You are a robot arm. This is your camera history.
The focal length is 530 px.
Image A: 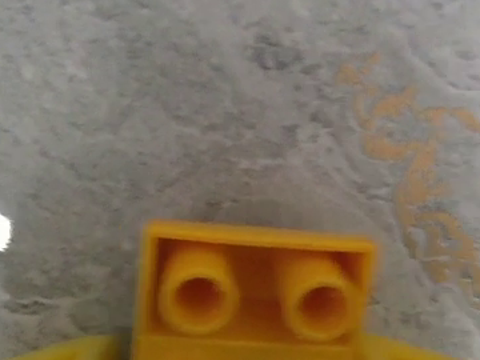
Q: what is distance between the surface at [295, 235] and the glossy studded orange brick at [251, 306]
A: 1.3 cm
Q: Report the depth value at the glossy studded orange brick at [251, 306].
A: 8.1 cm
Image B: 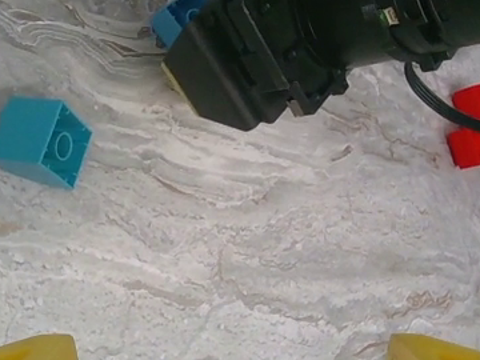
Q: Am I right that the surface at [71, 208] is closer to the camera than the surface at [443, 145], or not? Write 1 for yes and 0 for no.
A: 1
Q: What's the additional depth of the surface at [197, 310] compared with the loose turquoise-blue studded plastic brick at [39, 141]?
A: 6.1 cm
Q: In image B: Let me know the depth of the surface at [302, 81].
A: 22.6 cm
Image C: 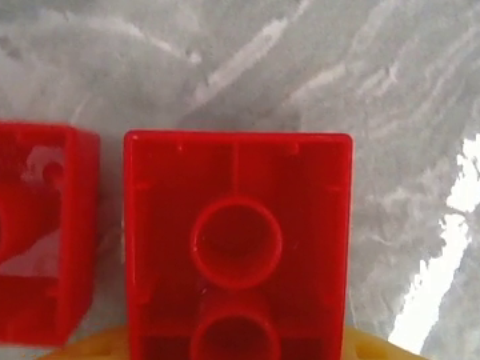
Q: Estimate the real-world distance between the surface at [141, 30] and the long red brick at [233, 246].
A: 4.5 cm
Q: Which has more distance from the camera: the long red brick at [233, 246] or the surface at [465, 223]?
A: the surface at [465, 223]
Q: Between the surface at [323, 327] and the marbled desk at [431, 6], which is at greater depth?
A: the marbled desk at [431, 6]
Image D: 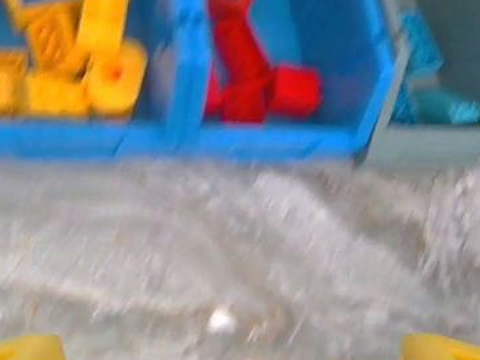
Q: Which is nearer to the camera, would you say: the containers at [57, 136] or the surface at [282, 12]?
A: the containers at [57, 136]
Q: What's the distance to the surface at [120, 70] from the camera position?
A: 39.7 cm
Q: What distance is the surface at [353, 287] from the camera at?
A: 43.8 cm
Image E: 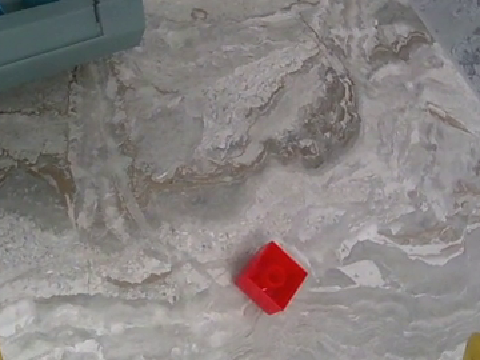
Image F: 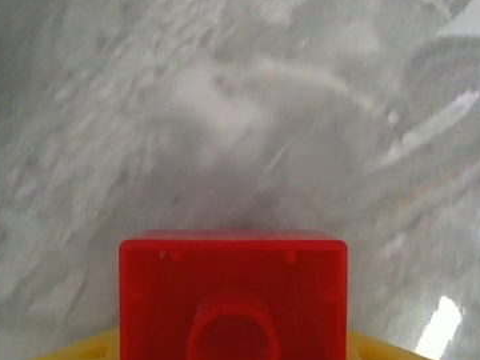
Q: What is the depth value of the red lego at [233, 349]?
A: 6.9 cm
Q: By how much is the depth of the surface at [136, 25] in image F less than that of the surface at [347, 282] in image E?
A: 27.0 cm
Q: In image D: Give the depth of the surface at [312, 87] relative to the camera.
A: 45.2 cm
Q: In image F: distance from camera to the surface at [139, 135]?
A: 10.2 cm
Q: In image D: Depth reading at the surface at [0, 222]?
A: 36.7 cm
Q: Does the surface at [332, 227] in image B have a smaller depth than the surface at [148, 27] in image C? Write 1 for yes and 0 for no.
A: 0
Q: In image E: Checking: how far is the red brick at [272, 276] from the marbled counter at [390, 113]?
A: 20.4 cm
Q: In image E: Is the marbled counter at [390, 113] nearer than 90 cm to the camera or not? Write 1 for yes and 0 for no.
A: 1
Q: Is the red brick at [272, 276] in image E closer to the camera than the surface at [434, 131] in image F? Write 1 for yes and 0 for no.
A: 0
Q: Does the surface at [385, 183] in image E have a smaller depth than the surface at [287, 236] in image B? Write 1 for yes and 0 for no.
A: 0
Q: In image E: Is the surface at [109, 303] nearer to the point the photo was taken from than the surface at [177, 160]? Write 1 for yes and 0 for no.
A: 1
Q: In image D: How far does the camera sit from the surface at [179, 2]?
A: 34.2 cm
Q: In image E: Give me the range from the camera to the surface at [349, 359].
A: 35.0 cm
